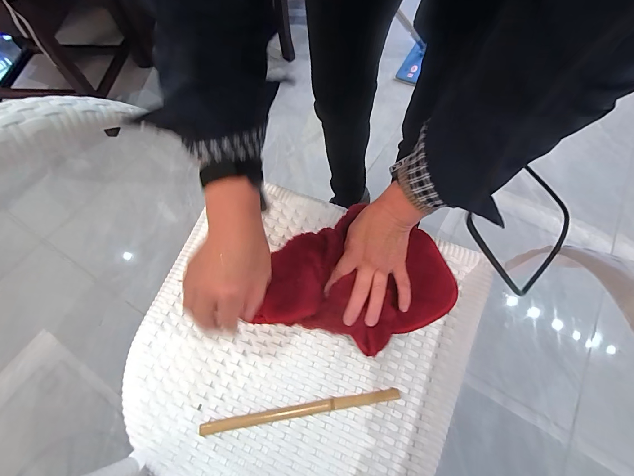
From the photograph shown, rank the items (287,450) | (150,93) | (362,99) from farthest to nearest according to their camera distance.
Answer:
(150,93)
(362,99)
(287,450)

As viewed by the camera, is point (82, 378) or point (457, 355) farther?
point (82, 378)

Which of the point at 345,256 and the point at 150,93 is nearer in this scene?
the point at 345,256

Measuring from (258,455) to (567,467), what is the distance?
76.2cm

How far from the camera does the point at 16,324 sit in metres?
0.94

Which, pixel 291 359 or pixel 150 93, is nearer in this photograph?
pixel 291 359

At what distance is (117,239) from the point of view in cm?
99.8

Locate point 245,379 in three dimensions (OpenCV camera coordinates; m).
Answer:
(-0.096, 0.189, 0.420)

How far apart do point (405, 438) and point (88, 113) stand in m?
0.51

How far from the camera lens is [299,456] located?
0.38 m

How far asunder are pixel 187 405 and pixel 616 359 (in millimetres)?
1052

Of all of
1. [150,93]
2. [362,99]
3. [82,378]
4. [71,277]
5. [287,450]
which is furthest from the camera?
[150,93]

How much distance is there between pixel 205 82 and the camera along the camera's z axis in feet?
0.96

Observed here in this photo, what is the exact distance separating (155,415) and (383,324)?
12.31 inches

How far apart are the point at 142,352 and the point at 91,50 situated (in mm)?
1260

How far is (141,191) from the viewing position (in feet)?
3.56

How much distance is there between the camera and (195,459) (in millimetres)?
381

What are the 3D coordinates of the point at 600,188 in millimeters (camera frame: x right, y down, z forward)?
(900, -157, 995)

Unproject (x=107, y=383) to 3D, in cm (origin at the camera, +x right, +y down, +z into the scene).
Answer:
(-52.1, 36.3, 78.2)

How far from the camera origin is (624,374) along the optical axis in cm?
80.2

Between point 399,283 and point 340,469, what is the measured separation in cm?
23.2

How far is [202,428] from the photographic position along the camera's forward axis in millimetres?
393

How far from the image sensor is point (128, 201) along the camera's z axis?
3.484 feet
